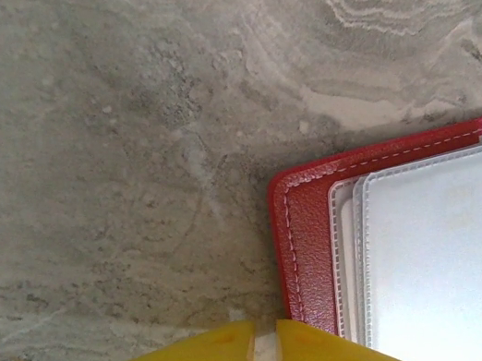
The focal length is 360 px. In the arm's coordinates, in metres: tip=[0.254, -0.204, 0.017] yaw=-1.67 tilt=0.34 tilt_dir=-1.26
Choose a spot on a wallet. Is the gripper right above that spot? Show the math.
Wallet: pixel (413, 239)
Spot straight below the gripper: (259, 328)
Error right in the picture ~ 0.040 m
Error up in the picture ~ 0.024 m
Picture right, in the arm's axes = (cos(yaw), sin(yaw)) = (cos(-1.67), sin(-1.67)) = (-0.099, -0.995)
Picture up, in the arm's axes = (-sin(yaw), cos(yaw)) = (0.995, -0.099)
Move = error right * picture right + error up * picture up = 0.040 * (-0.099, -0.995) + 0.024 * (0.995, -0.099) = (0.020, -0.042) m
Target = tip + move = (0.254, -0.204) + (0.020, -0.042) = (0.274, -0.246) m
Distance to move = sqrt(0.020**2 + (-0.042)**2) = 0.047 m
Lined up (within 0.02 m)? 0.047 >= 0.02, so no
